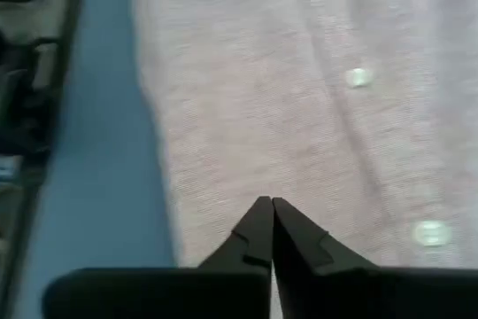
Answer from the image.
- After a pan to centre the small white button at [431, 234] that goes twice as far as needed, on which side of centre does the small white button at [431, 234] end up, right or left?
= left
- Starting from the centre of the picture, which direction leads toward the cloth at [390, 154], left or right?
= right
